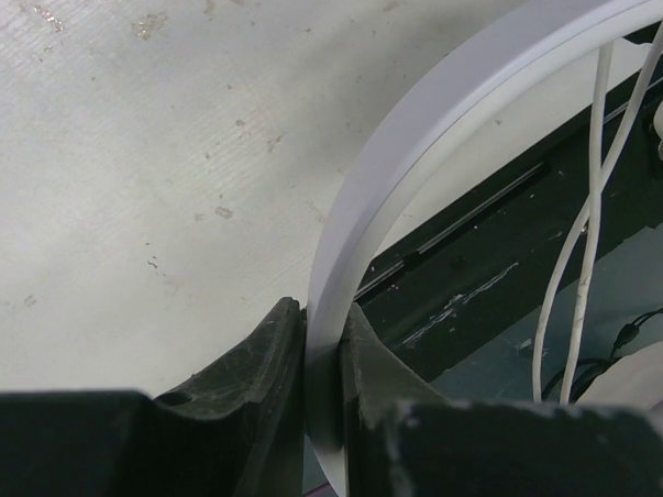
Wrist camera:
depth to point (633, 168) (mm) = 429
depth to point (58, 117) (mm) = 279
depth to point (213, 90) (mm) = 298
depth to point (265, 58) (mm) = 299
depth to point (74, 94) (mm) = 276
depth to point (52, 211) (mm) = 302
